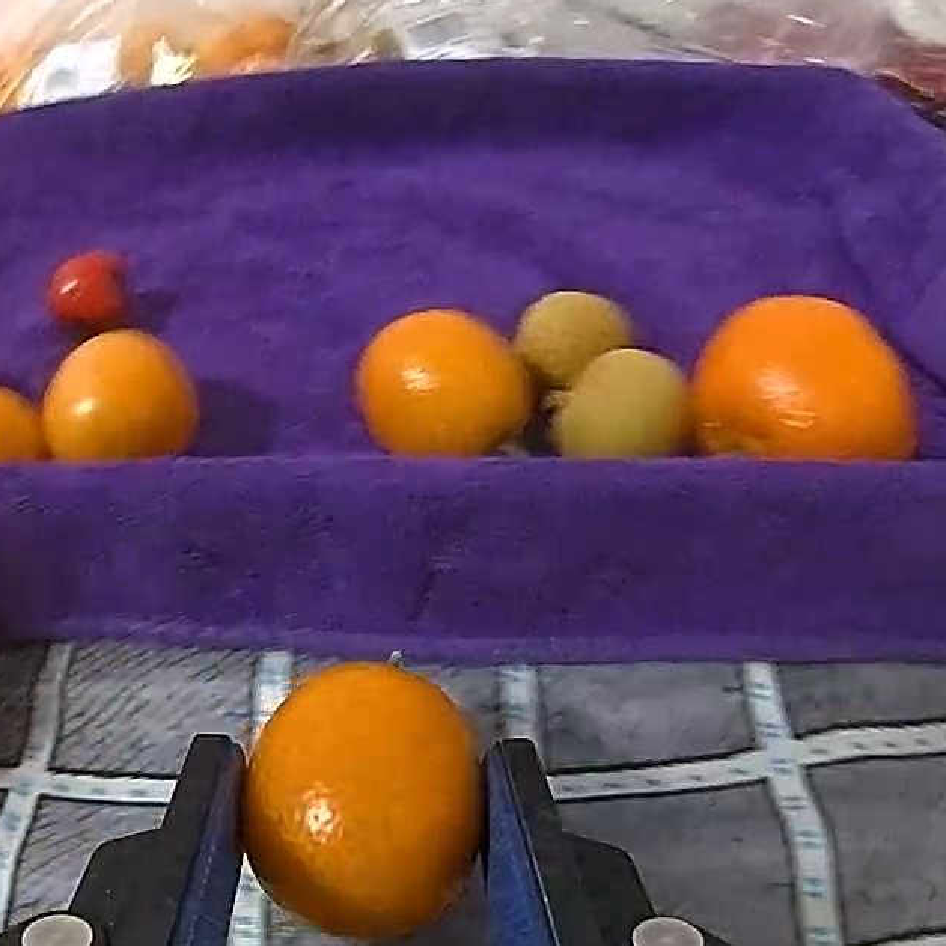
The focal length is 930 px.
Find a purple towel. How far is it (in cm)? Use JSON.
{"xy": [282, 213], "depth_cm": 28.0}
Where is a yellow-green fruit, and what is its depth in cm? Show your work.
Pixel: (625, 410)
Edges: (562, 403), (689, 403)
Size in the image = 689 − 562 = 127 px
Actual size ≈ 2.4 cm
Distance = focal length × actual size ÷ size in the image = 930 × 2.4 ÷ 127 = 17.6 cm
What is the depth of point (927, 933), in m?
0.11
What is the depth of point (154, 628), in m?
0.16
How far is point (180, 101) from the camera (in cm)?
29.6
